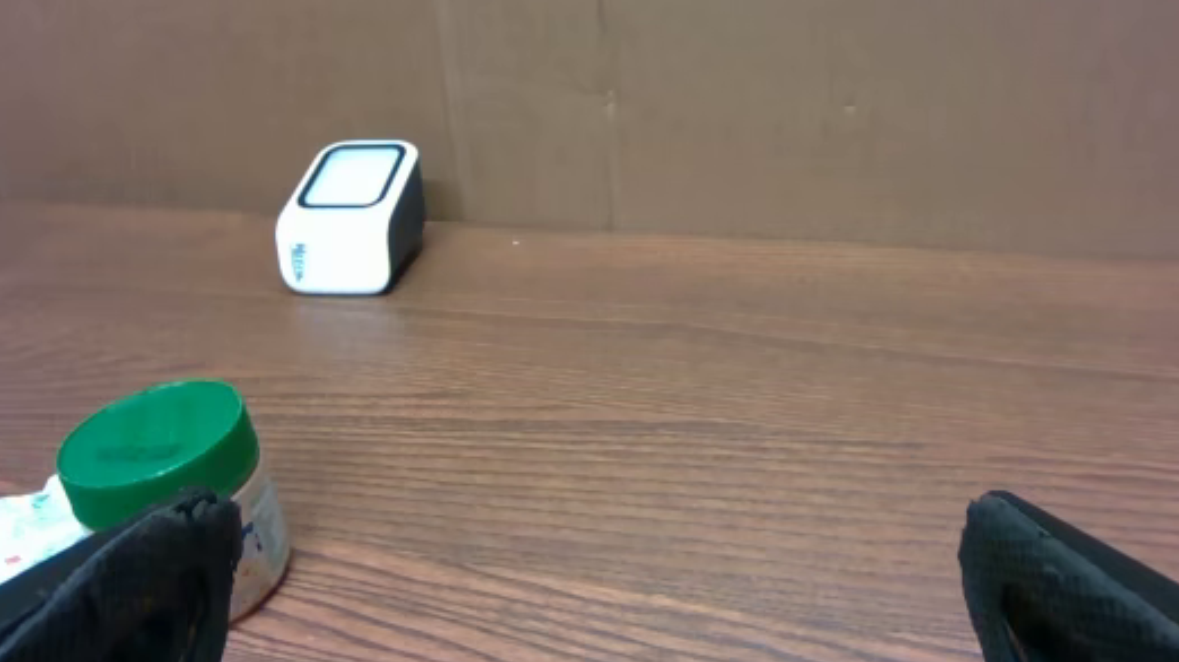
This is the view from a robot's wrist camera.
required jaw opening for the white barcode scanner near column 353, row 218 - 10.9 cm
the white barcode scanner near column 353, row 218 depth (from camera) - 54.9 cm
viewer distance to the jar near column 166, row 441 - 27.8 cm
